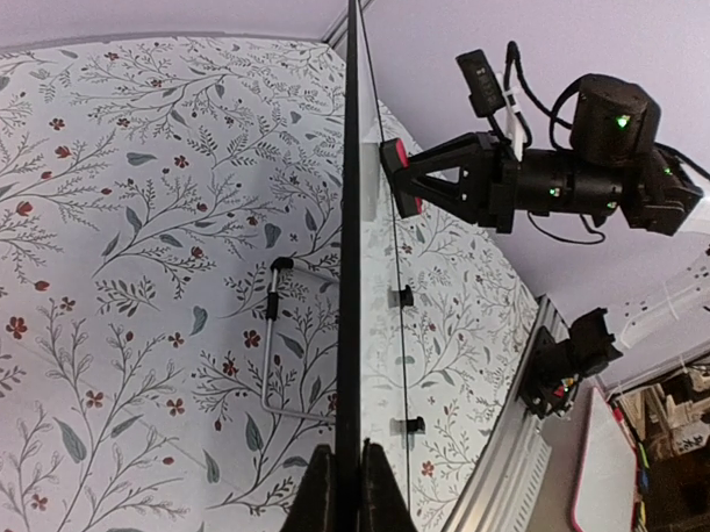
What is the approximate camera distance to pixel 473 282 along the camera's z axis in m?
0.612

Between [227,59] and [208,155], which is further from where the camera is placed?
[227,59]

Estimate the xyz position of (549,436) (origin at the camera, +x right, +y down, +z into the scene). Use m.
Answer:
(0.305, 0.268, 0.534)

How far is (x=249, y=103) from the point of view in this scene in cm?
49.4

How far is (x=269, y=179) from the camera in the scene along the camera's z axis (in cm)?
44.4

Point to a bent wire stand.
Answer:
[272,306]

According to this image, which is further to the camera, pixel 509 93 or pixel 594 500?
pixel 594 500

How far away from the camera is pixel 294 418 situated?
1.045 ft

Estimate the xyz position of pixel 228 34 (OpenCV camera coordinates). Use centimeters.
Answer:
(-21.1, -38.9, 56.3)

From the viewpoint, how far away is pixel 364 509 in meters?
0.067

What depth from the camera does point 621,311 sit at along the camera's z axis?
1.598 feet

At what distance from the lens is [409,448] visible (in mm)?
376

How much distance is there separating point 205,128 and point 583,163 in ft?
1.306

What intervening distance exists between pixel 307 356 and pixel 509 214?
0.712 ft

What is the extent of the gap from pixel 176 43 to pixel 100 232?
0.343 m

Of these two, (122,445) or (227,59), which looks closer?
(122,445)

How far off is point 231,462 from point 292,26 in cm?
74.0

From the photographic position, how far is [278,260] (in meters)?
0.389
